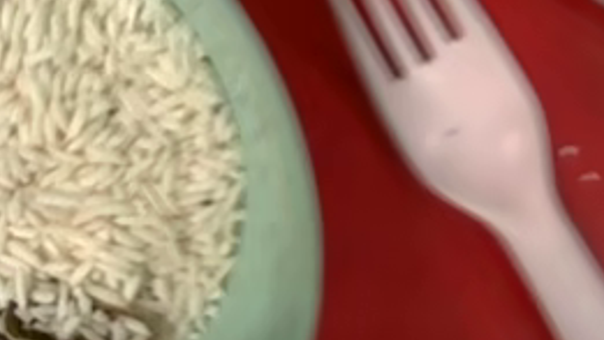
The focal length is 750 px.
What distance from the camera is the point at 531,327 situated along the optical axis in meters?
0.159

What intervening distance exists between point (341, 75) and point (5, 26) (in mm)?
58

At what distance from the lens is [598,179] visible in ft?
0.494

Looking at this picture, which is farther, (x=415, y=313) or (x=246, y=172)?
(x=415, y=313)

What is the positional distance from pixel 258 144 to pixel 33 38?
3.8 centimetres

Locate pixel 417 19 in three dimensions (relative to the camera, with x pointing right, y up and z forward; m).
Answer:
(0.021, 0.026, 0.133)

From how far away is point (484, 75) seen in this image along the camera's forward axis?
0.136m

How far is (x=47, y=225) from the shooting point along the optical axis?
125mm

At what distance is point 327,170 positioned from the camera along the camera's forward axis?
0.146 m

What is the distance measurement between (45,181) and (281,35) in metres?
0.049

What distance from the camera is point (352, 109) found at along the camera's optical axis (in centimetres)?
14.3

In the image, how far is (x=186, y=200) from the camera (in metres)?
0.125

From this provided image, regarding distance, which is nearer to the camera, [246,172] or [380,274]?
[246,172]

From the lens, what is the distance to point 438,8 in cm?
13.6

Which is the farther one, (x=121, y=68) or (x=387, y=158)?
(x=387, y=158)

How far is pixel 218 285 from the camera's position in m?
0.128

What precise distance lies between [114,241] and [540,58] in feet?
0.279

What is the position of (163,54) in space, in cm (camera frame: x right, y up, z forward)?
(-2.2, 1.8, 12.0)

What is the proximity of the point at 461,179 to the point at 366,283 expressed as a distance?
0.030 metres

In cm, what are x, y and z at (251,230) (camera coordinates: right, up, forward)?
(-0.8, -1.0, 12.4)

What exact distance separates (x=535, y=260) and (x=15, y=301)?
96mm
